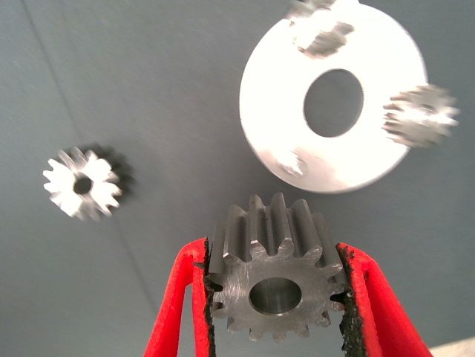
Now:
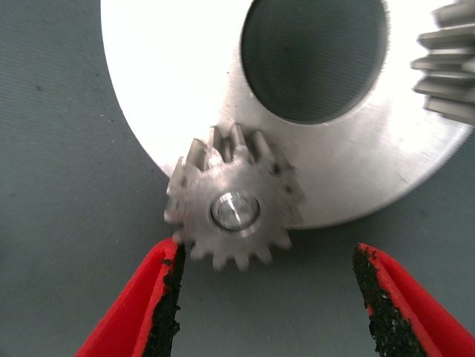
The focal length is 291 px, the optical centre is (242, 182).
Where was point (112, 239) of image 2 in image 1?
[213, 187]
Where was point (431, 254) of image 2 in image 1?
[388, 223]
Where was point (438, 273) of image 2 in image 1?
[392, 236]
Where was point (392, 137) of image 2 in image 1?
[366, 147]
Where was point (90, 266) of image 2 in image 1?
[197, 202]
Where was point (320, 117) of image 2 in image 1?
[332, 134]
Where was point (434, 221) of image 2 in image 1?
[389, 201]
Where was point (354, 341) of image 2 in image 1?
hidden
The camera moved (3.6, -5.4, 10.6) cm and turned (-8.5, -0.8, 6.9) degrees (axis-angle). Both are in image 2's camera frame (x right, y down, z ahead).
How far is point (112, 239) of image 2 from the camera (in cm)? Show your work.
Match in image 1: (213, 187)
Lens distortion: small
With the camera's turn undone = (213, 187) rotated by (8.5, 0.8, -6.9) degrees = (215, 147)
Shift in x = 215 - 112 = 103 px
Pixels from centre = 215 - 242 = -27 px
Depth = (focal length * move right - pixels from centre * move ahead) / shift = (291 * 3.6 - (-27) * 10.6) / 103 = (1047.6 - (-286.2)) / 103 = 1333.8 / 103 = 12.9 cm
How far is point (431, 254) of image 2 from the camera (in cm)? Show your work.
Match in image 1: (388, 223)
Lens distortion: small
With the camera's turn undone = (388, 223) rotated by (8.5, 0.8, -6.9) degrees = (394, 162)
Shift in y = 162 - 254 = -92 px
Pixels from centre = 162 - 182 = -20 px
Depth = (focal length * move down - pixels from centre * move ahead) / shift = (291 * (-5.4) - (-20) * 10.6) / (-92) = (-1571.4 - (-212)) / (-92) = -1359.4 / (-92) = 14.8 cm
